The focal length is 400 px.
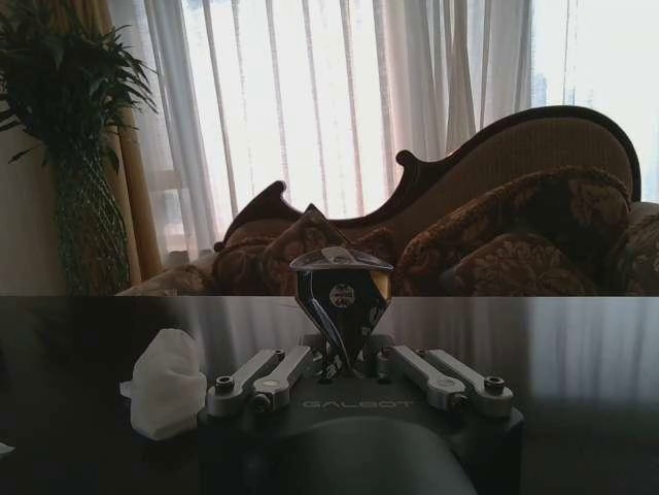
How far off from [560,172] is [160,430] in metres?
1.366

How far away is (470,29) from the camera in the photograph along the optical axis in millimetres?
1999

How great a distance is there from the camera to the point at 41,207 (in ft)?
8.336

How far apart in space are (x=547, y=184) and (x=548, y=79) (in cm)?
103.1

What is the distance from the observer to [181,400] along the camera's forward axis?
241 millimetres

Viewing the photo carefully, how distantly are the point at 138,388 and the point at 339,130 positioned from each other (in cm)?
215.6

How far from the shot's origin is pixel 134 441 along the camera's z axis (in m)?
0.236

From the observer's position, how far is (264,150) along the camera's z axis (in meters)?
2.392

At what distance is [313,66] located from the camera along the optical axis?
2.221 meters

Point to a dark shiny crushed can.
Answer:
(341, 294)

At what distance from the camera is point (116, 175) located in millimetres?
2308

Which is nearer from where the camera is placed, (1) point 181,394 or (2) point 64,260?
(1) point 181,394

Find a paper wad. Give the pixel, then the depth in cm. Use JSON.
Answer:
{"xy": [170, 382], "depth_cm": 24.8}

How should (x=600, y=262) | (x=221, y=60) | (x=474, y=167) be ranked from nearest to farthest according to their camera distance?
(x=600, y=262)
(x=474, y=167)
(x=221, y=60)

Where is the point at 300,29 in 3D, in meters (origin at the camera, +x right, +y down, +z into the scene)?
(-0.136, -1.201, 2.193)

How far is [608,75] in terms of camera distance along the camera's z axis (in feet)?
6.255

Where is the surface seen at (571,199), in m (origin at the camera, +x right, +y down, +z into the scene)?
(0.755, -0.152, 1.225)

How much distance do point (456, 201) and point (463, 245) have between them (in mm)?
256
